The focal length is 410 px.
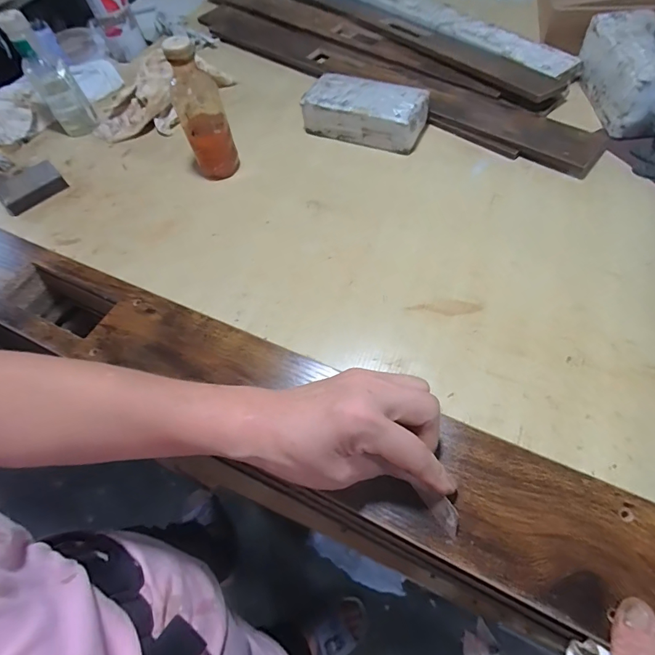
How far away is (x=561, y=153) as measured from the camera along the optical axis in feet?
1.917

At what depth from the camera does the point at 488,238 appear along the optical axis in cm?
54.8

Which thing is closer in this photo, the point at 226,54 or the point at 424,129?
the point at 424,129

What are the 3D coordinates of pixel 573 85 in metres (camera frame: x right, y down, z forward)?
(0.449, -0.439, 0.686)

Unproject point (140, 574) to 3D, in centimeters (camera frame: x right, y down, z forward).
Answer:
(-14.9, 19.7, 35.2)

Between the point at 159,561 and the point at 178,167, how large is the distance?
0.596 metres

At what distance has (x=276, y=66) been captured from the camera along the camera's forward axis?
33.62 inches

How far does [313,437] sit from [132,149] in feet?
2.437

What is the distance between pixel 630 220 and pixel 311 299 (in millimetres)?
467

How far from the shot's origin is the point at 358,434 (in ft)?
0.779

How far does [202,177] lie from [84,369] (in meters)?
0.483

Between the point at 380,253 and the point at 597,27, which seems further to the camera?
the point at 597,27

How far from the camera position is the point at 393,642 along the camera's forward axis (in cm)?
103.7

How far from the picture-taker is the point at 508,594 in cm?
24.6

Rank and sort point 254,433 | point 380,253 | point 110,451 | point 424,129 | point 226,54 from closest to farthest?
point 254,433
point 110,451
point 380,253
point 424,129
point 226,54

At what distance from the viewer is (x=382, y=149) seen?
0.666m

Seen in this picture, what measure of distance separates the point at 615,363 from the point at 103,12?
133.1 cm

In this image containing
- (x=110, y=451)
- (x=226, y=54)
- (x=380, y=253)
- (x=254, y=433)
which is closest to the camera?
(x=254, y=433)

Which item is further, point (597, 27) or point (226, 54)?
point (226, 54)

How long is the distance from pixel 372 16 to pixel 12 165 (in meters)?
0.808

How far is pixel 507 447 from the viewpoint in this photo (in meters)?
0.285

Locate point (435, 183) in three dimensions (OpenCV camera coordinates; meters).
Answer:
(0.169, -0.226, 0.612)

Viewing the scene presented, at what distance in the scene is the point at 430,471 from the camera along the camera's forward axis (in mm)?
251
